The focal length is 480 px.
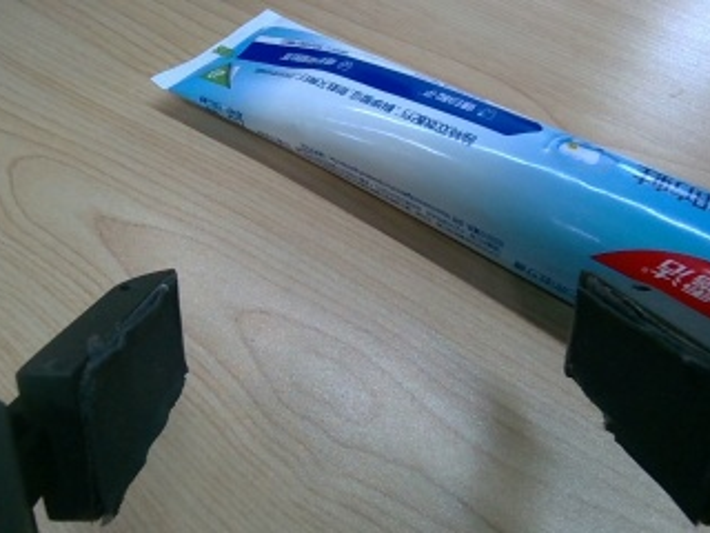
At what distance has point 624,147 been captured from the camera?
0.169 m

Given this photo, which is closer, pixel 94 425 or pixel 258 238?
pixel 94 425

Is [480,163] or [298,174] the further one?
[298,174]

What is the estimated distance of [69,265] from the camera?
5.37 inches

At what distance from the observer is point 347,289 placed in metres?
0.136

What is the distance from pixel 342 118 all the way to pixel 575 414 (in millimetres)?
99

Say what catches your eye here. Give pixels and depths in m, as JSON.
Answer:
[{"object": "table", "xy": [29, 134], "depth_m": 0.163}]

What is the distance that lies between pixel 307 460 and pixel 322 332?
1.28 inches

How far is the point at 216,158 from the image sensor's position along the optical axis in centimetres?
16.0

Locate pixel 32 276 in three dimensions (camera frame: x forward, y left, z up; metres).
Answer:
(0.134, 0.093, -0.003)

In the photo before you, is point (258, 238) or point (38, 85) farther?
point (38, 85)

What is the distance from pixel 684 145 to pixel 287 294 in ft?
0.478

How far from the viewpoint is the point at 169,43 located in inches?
7.58

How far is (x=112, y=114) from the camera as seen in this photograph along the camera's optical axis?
0.557ft

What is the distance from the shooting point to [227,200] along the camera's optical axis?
5.93 inches

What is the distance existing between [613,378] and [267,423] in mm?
75

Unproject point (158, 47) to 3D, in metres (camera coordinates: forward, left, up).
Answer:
(0.191, 0.080, 0.089)

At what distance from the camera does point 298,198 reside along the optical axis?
5.99 inches
